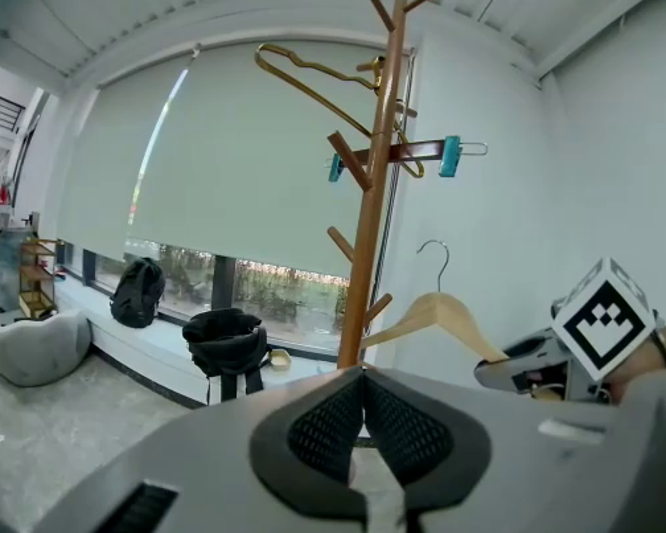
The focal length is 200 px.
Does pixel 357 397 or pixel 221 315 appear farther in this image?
pixel 221 315

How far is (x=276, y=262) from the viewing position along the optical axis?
3.531 ft

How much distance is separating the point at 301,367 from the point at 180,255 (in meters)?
1.151

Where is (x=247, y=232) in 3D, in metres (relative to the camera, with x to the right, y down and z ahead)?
(-0.475, -0.190, 1.070)

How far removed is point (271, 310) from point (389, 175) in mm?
1092

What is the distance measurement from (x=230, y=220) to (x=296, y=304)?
64.3 centimetres

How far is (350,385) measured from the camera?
9.0cm

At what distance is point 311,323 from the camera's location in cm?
125.8

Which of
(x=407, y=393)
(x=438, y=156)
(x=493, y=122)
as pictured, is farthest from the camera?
(x=493, y=122)

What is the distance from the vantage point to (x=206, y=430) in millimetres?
50

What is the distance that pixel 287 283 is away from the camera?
1.250 metres

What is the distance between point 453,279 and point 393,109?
2.583 feet

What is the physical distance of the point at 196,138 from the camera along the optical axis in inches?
42.35

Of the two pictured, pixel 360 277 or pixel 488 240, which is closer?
pixel 360 277

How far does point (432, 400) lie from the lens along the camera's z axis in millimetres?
65

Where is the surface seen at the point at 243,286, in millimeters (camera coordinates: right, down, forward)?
(-587, 129, 1266)

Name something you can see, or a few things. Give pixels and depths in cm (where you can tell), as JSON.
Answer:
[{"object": "black backpack", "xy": [136, 294]}, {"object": "teal clip", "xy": [448, 155], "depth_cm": 22.3}]

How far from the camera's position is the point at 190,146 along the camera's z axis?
107.9 cm
